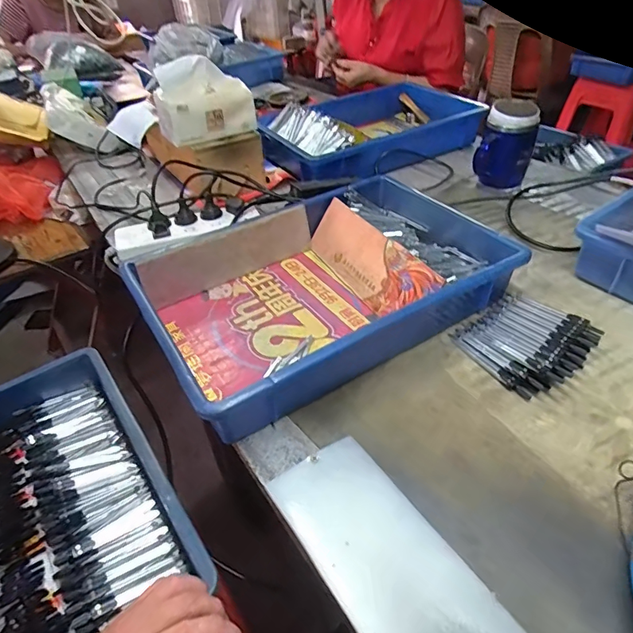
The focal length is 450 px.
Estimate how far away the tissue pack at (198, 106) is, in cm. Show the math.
Endpoints: (153, 101), (254, 101)
Physical size ~ 16.7 cm
Size in the image = 254 - 153 = 101 px
Distance from the camera = focal length * physical size / size in the image = 450 * 16.7 / 101 = 74.4 cm
